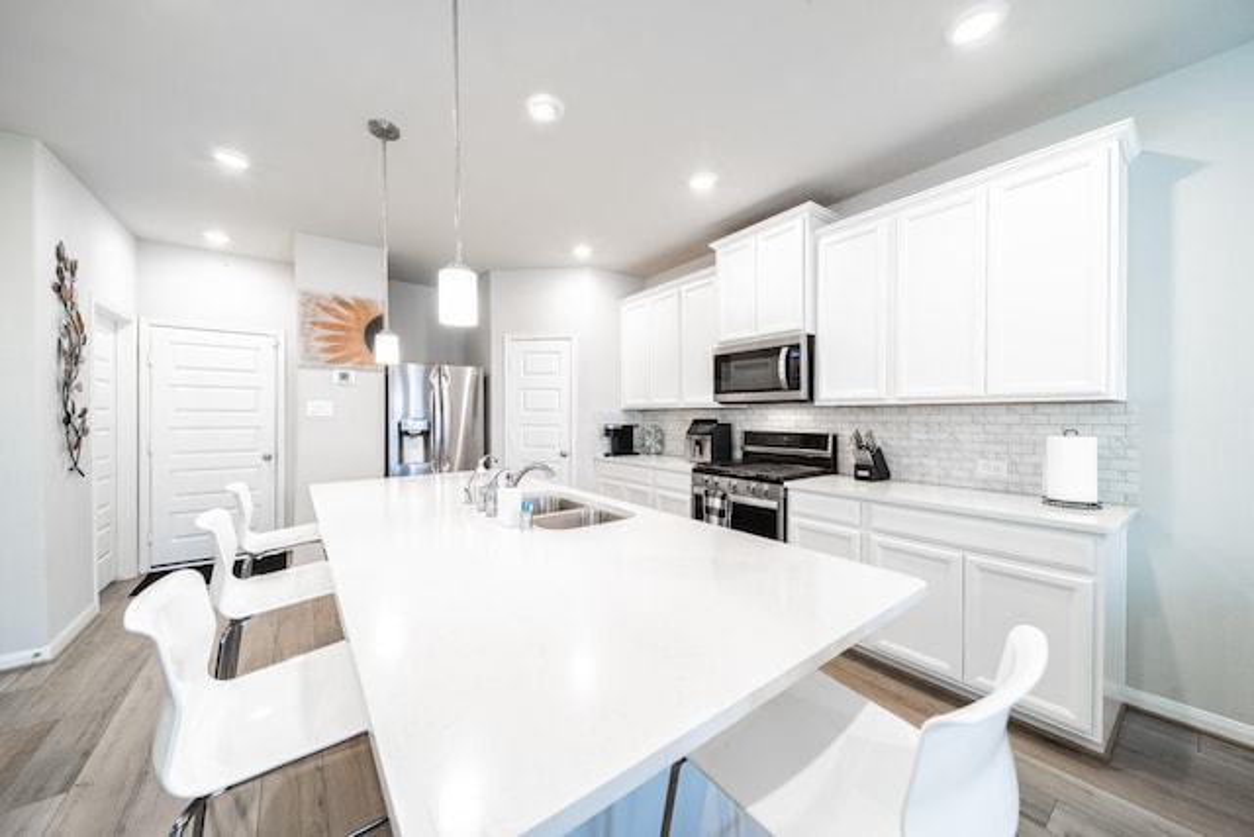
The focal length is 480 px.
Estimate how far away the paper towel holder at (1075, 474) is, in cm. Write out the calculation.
Edges: (1071, 429), (1071, 507)
Actual span ≈ 32.4 cm
Span in pixels = 507 − 429 = 78 px
Depth = focal length × actual span ÷ span in pixels = 480 × 32.4 ÷ 78 = 199.4 cm
